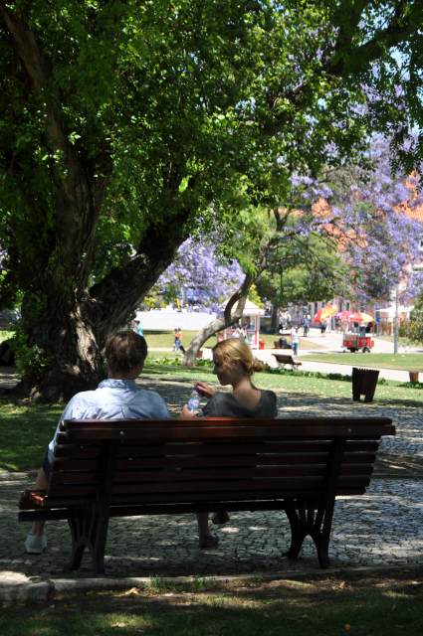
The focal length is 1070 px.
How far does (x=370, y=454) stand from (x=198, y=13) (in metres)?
11.6

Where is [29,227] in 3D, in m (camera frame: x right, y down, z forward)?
(-2.96, -1.48, 17.42)

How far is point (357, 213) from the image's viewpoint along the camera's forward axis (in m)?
37.0

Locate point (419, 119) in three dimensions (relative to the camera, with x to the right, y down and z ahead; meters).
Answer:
(1.75, -1.67, 9.01)

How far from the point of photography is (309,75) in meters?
18.5

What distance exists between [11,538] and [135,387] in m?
1.63

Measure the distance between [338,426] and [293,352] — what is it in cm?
5397

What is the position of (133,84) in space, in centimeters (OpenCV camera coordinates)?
(-118, -355, 1633)

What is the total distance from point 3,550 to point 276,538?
5.71ft

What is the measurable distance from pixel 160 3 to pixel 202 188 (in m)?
3.64

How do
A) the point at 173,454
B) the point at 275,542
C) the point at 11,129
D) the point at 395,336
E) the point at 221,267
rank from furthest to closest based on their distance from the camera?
the point at 395,336 > the point at 221,267 > the point at 11,129 > the point at 275,542 > the point at 173,454

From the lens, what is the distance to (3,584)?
5082mm

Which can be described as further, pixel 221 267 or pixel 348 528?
pixel 221 267

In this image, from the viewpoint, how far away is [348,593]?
17.1 feet

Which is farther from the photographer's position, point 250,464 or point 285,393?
point 285,393

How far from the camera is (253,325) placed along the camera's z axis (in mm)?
70000

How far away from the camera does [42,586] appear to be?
5031mm

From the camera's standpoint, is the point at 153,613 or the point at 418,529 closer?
the point at 153,613

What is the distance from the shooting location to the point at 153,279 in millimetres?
18719

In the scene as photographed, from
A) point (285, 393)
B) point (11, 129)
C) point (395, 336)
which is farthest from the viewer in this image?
point (395, 336)

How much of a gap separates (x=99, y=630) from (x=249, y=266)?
1044 inches

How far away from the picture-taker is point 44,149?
50.3 feet

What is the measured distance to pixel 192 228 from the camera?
19.0 metres
